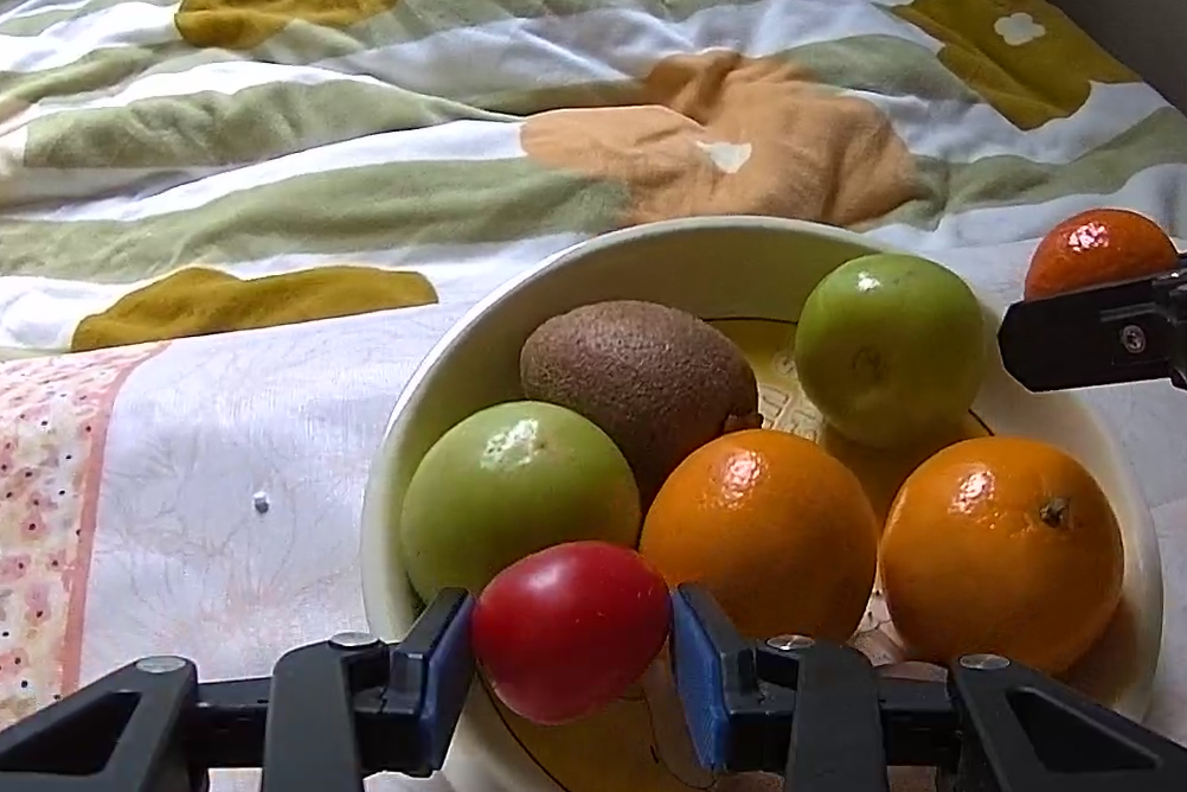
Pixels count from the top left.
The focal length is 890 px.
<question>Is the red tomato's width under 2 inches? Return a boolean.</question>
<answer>True</answer>
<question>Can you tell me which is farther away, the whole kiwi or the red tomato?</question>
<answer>The whole kiwi.</answer>
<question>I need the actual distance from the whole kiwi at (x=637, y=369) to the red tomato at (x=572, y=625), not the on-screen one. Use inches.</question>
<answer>3.5 inches.</answer>
